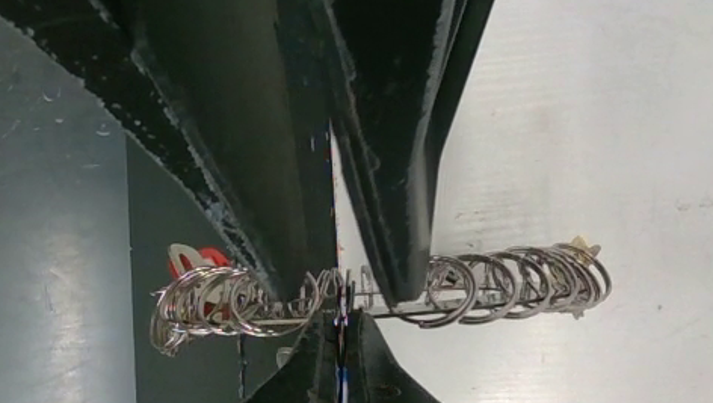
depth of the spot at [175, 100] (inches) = 3.7
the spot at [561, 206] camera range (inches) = 14.2
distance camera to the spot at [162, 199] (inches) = 15.6
